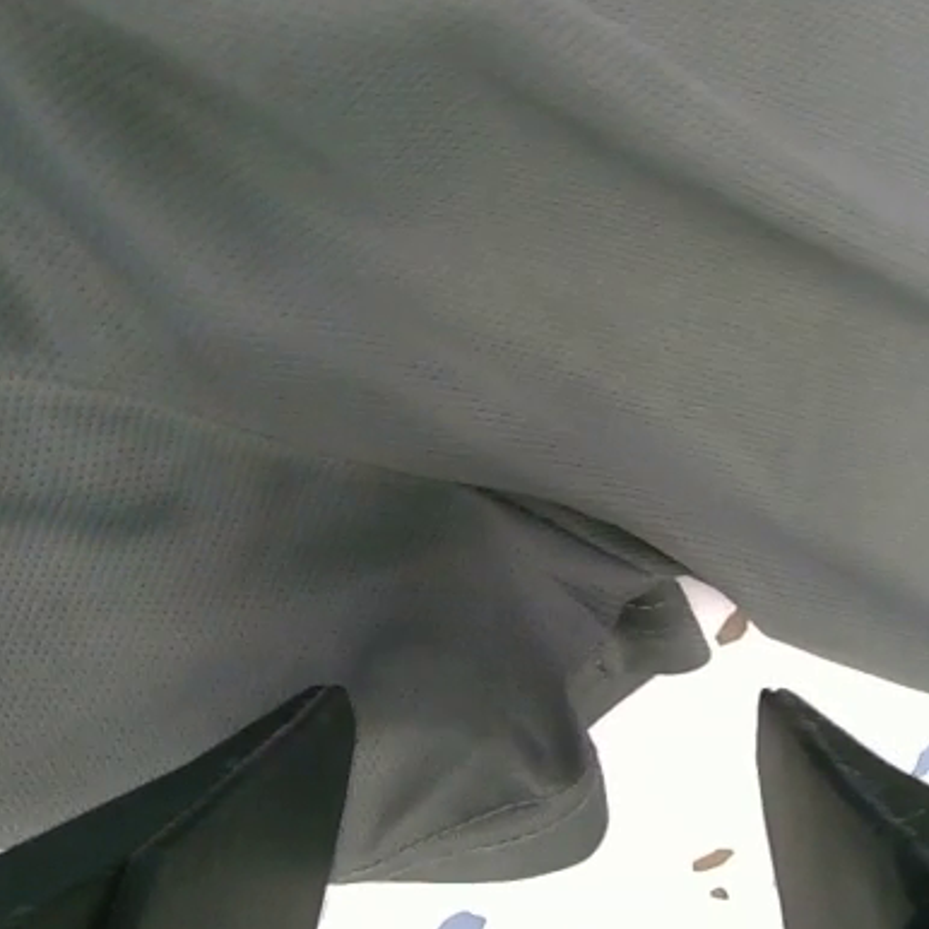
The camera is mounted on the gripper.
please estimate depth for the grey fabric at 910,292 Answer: 16.4 centimetres
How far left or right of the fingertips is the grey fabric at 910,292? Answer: 6.3 centimetres to the right
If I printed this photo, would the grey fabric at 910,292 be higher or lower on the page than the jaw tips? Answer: higher
